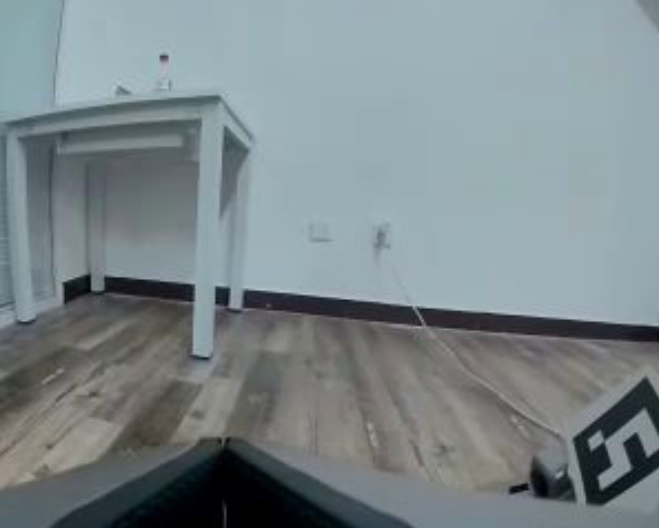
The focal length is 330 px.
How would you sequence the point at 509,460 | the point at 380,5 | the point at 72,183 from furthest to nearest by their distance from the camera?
1. the point at 380,5
2. the point at 72,183
3. the point at 509,460

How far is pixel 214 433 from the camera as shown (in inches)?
23.10

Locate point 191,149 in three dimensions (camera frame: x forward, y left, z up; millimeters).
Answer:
(902, 388, 345)

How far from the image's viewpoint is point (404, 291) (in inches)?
60.13

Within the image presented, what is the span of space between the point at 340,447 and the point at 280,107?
4.094 ft

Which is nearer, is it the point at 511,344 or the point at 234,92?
the point at 234,92

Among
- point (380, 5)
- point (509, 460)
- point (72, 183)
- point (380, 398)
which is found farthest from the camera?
point (380, 5)

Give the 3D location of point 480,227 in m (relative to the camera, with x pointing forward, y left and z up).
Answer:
(1.526, -0.672, 0.161)

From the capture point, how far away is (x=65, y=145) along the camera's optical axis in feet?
2.699

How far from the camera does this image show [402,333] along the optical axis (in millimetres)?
1399

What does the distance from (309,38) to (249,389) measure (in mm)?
1369

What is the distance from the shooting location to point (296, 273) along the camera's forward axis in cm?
145.9

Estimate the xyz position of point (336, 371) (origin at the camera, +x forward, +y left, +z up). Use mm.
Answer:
(975, -27, -312)

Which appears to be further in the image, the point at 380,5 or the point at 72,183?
the point at 380,5

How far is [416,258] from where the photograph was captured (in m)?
1.510

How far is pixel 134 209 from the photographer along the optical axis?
1351mm

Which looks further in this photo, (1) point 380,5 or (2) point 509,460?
(1) point 380,5

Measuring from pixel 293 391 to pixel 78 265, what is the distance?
118.3cm

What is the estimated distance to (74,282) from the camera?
121.2 centimetres

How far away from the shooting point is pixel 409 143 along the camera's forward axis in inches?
56.18

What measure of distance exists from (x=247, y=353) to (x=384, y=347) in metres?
0.508

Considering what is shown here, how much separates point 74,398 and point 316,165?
120.5 cm

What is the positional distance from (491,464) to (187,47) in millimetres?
1726
